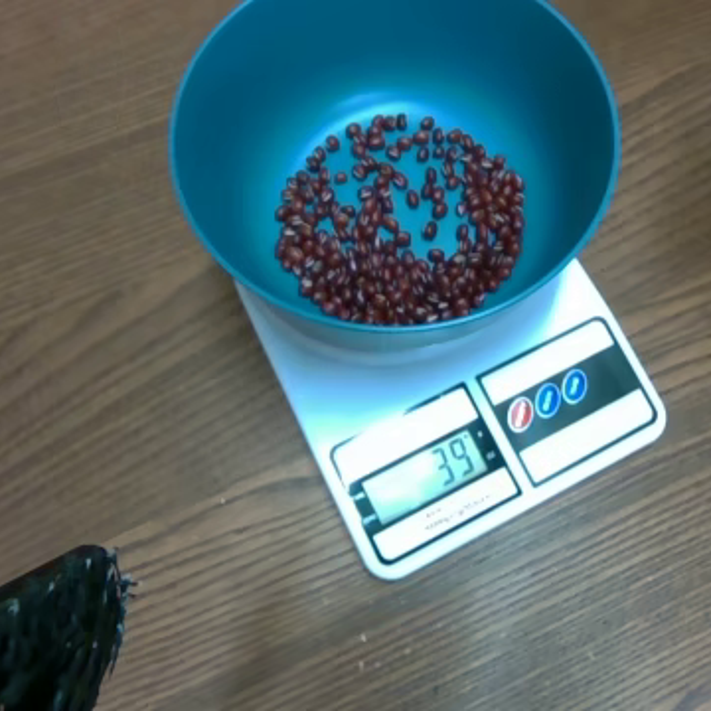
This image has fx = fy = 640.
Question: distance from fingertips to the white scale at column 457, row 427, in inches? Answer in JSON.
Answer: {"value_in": 7.6}

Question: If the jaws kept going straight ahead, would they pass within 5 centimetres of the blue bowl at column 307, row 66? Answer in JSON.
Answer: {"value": false}

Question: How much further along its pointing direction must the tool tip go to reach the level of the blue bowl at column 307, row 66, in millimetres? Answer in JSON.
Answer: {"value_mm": 248}

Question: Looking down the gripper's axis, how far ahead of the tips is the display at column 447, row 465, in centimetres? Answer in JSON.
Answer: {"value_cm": 16.3}

